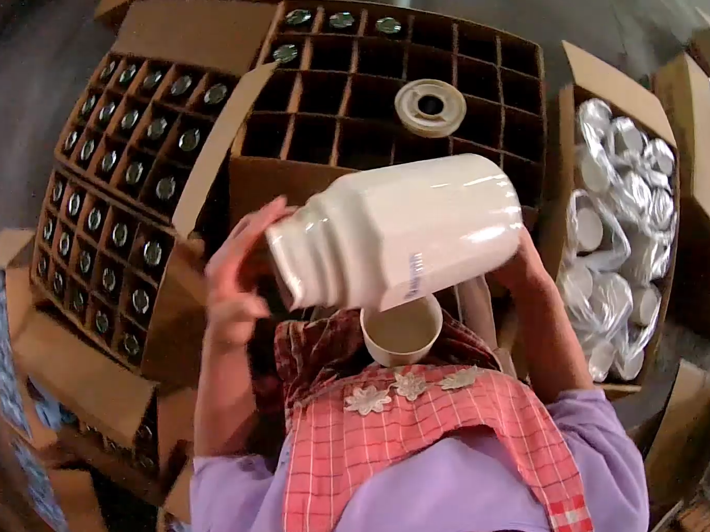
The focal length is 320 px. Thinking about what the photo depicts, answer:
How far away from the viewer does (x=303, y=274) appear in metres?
0.253

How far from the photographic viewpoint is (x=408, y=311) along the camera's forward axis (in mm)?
416

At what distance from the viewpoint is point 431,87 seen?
574 millimetres

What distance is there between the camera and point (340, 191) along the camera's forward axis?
25.9 cm

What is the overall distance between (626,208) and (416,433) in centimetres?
67.0

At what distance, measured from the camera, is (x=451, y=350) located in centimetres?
40.0

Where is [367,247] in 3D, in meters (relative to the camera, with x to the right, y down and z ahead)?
(0.010, -0.014, 0.244)

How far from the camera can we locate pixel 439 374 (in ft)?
1.016

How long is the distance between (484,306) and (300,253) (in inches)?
11.59

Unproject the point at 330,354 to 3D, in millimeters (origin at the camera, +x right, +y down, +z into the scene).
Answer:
(-34, 119, 423)

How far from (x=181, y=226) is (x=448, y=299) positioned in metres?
0.467

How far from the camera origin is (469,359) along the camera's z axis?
403 mm

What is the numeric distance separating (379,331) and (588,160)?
593mm

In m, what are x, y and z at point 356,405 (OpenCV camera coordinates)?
(0.001, 0.124, 0.268)

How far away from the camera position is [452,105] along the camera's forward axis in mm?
558

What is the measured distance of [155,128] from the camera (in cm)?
60.7
